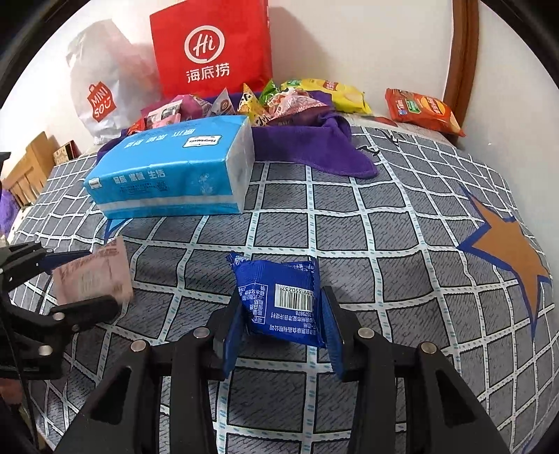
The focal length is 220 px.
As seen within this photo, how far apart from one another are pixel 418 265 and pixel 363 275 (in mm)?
42

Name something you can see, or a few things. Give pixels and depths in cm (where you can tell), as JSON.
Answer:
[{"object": "purple cloth", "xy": [314, 147], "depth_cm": 19.6}, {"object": "blue tissue pack", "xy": [171, 171], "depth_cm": 13.0}, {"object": "yellow bag", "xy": [335, 94]}, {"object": "bed", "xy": [401, 217], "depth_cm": 15.5}, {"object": "blue snack packet", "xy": [279, 297], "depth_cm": 10.3}, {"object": "orange chip bag", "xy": [423, 111], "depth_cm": 32.6}]

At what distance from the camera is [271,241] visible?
0.149 m

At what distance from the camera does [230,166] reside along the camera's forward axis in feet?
0.431

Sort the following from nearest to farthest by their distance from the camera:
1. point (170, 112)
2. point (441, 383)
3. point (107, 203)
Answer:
point (441, 383) → point (107, 203) → point (170, 112)

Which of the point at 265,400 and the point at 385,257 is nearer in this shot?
the point at 265,400

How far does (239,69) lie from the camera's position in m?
0.299

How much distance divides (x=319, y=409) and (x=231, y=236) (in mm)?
124

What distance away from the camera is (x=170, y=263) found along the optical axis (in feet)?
0.447

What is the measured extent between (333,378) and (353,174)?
0.174 meters

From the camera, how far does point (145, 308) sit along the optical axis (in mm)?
111

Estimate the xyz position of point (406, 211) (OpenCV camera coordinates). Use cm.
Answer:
(10.1, -2.2, 15.7)

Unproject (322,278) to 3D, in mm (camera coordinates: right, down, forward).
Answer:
(24, 25, 129)

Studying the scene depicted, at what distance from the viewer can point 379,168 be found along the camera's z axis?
7.97 inches

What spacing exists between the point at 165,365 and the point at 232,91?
0.428 meters

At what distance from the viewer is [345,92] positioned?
1.114 ft

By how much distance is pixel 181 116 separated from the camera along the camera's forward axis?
0.252m

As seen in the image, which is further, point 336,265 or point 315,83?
point 315,83
